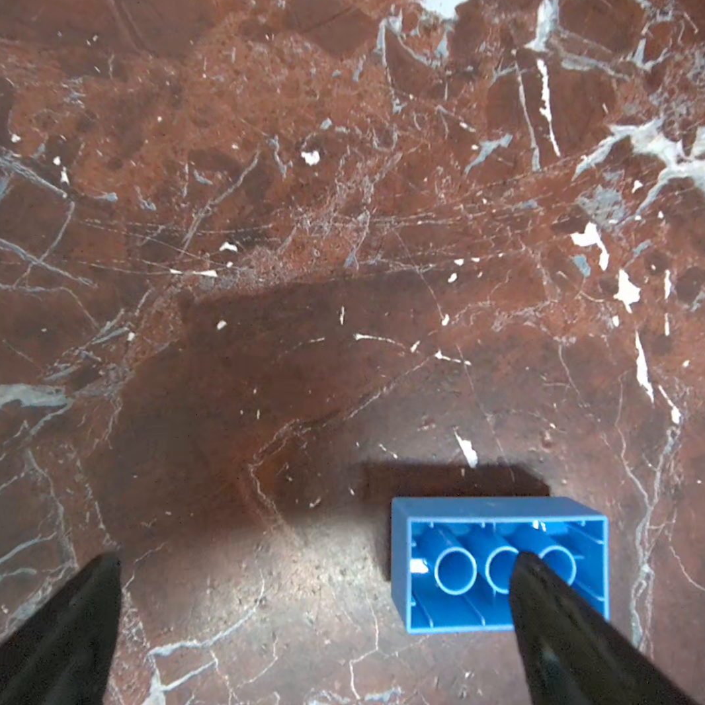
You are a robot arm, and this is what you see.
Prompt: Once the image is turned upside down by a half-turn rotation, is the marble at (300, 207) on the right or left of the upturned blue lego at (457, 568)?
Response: Right.

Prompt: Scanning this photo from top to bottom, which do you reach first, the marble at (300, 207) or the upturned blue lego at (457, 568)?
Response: The marble.

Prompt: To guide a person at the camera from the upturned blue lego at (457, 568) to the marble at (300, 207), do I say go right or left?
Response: Left.

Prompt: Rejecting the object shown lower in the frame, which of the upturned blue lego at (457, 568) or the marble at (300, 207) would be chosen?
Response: The marble.

